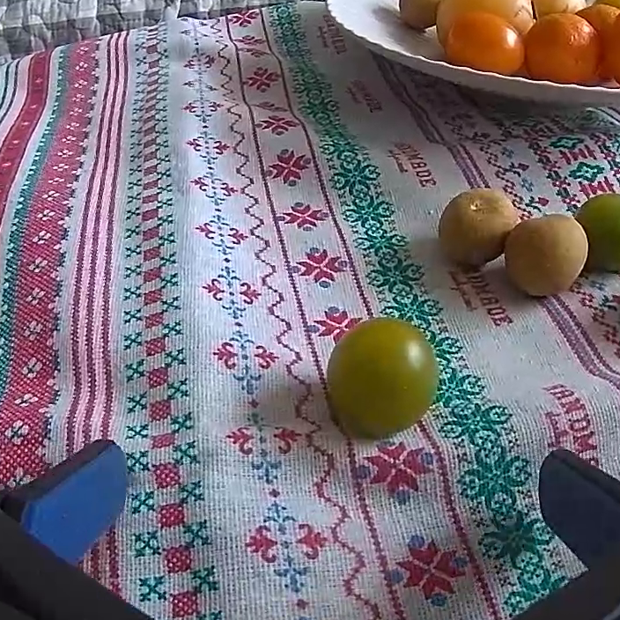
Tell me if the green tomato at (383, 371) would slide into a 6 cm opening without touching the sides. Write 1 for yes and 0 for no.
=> 1
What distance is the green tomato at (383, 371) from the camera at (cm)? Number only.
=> 15.6
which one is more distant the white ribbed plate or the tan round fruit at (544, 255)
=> white ribbed plate
